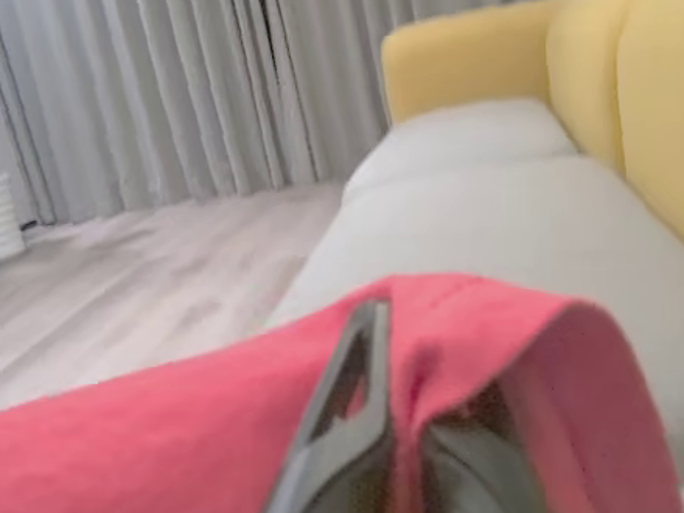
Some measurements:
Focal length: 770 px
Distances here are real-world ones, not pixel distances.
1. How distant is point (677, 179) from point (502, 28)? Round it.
6ft
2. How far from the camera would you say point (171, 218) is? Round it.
12ft
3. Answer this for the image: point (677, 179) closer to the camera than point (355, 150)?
Yes
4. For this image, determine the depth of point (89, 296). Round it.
8ft
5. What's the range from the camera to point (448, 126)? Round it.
7ft
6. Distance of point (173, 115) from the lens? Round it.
13ft
